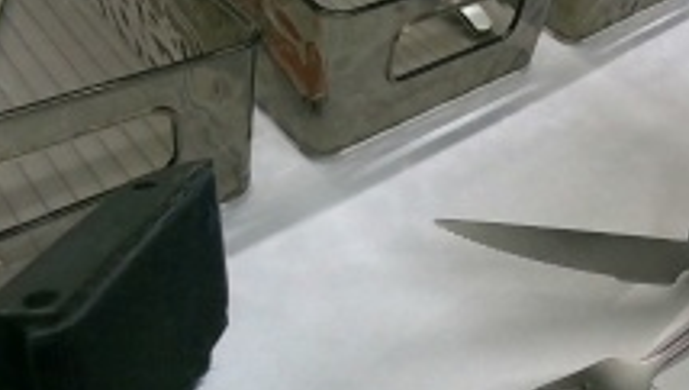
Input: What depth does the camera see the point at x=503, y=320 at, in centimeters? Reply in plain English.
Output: Looks like 26.3 cm.
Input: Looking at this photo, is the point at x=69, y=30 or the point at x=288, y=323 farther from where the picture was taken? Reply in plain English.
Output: The point at x=69, y=30 is farther.
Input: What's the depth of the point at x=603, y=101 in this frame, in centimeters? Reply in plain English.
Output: Around 36.2 cm.
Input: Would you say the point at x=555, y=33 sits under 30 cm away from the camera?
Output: No.
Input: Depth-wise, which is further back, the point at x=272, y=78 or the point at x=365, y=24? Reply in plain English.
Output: I think the point at x=272, y=78.
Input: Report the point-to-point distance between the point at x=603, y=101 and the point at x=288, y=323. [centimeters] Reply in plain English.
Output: Close to 21.4 cm.
